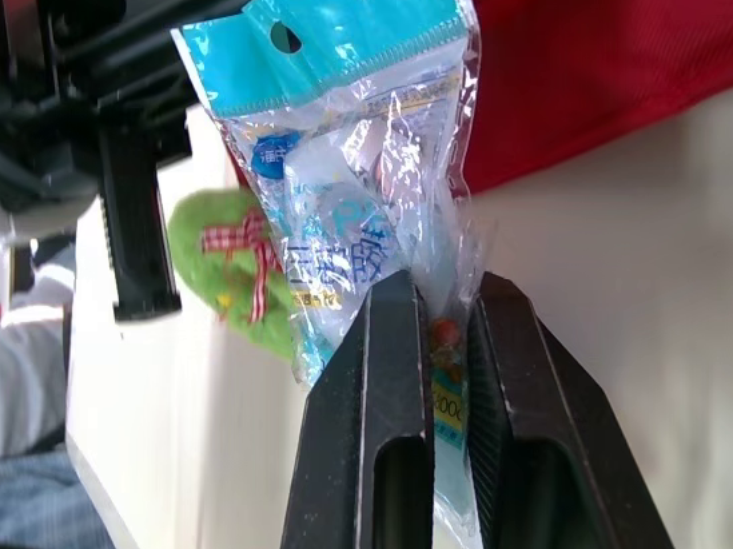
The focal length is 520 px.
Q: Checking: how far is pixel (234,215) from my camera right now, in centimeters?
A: 18.2 centimeters
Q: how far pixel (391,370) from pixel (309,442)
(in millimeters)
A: 13 millimeters
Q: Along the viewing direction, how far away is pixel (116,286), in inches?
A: 5.1 inches
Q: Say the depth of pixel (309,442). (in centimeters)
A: 6.3 centimeters
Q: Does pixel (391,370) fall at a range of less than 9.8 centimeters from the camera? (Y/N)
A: Y
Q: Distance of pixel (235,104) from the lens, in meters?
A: 0.100 meters
